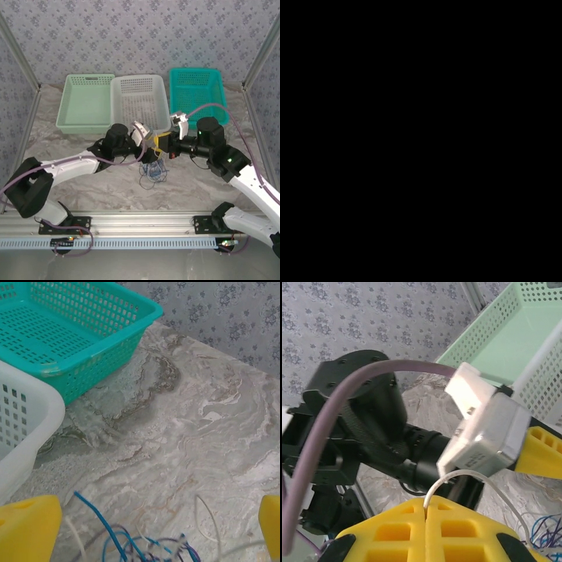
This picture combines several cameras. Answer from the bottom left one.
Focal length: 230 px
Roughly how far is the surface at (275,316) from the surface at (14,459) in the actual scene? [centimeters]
57.9 cm
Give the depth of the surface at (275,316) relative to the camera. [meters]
0.493 m
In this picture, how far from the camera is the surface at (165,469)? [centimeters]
29.8 cm
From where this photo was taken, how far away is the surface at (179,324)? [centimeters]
62.1 cm
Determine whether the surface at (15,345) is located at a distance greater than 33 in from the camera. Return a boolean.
false
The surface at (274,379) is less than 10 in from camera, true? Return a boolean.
false
